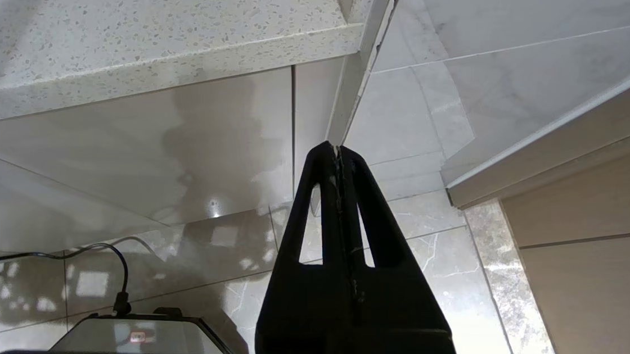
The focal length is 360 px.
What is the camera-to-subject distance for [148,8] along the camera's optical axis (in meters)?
0.268

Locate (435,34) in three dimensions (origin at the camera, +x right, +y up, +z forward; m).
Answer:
(0.108, 0.128, 0.326)

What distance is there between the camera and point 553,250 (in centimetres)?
99.3

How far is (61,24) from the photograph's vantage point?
0.261 metres

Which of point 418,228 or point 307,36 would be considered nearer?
point 307,36

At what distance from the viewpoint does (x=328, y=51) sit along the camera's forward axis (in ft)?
1.002

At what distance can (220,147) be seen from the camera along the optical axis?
55.8 cm

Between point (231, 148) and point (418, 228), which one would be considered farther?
point (418, 228)

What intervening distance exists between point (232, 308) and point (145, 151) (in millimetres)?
714

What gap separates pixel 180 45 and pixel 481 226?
1.083 metres

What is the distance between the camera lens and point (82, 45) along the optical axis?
25.7 cm

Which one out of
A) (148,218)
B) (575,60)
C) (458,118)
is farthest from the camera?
(148,218)

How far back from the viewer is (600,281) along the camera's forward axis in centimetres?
88.6

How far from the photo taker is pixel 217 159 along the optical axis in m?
0.608

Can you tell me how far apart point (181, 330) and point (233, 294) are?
0.951 feet

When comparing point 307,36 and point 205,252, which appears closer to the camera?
point 307,36

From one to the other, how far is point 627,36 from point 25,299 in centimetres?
147.4

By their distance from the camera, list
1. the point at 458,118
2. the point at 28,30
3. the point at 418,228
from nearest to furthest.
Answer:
the point at 28,30 → the point at 458,118 → the point at 418,228

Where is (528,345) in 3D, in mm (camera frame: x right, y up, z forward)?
(613, -486, 1057)

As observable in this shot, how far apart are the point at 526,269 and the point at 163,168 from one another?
3.536 feet

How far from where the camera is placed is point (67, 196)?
600mm

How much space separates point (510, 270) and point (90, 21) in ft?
3.930

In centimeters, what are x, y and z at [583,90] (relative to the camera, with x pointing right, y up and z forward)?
(40.5, 13.1, 55.6)
